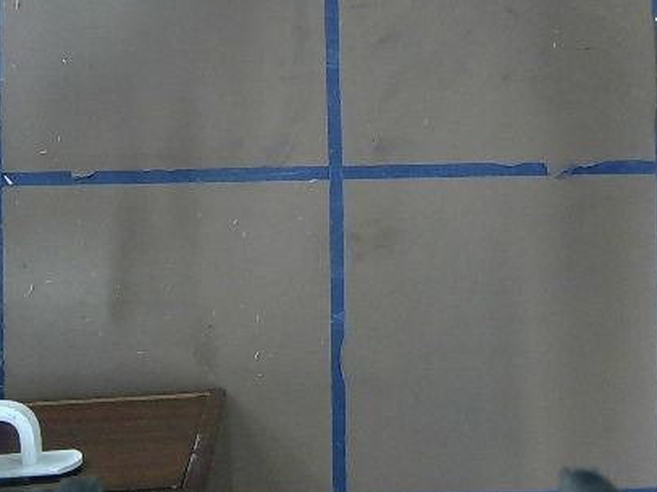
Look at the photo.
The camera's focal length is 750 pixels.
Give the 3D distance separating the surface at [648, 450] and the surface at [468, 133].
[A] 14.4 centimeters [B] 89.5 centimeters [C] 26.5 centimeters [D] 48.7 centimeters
C
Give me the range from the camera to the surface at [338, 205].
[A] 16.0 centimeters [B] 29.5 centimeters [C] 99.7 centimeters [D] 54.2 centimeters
D
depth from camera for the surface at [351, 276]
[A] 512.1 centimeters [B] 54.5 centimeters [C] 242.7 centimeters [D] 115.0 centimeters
B
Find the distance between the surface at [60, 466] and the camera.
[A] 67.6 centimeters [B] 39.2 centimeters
B
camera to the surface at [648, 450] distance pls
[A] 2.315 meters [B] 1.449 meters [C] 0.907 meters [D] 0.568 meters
D
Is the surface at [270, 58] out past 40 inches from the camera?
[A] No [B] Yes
A
